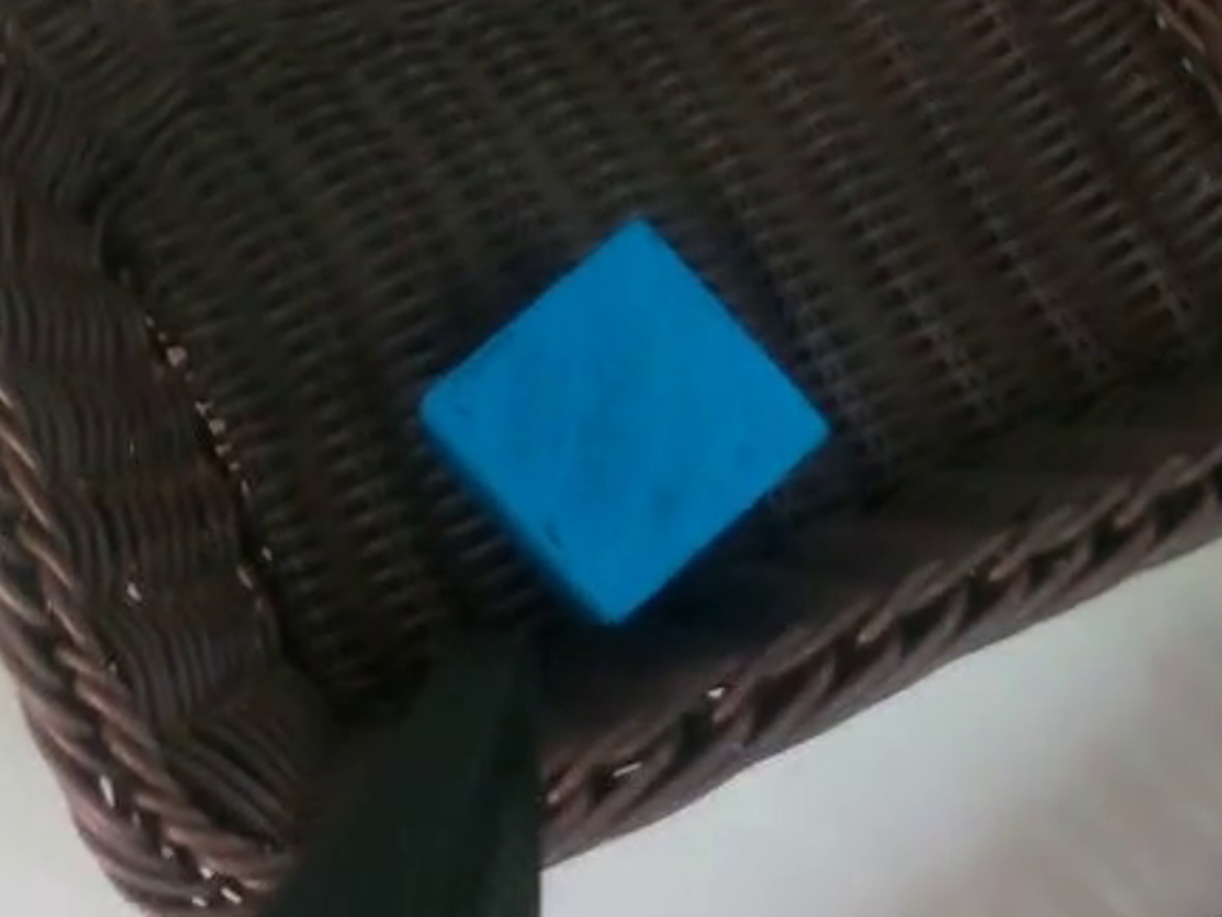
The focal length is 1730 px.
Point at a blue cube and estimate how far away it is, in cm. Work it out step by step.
Position in the image: (623, 420)
Edge pixels: (506, 523), (734, 320)
Size in pixels = √((734 − 506)² + (523 − 320)²) = 305 px
Real size ≈ 5.0 cm
Depth = focal length × real size / size in pixels = 1730 × 5.0 / 305 = 28.4 cm
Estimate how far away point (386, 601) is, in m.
0.318
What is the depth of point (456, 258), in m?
0.343
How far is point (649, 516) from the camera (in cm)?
27.7
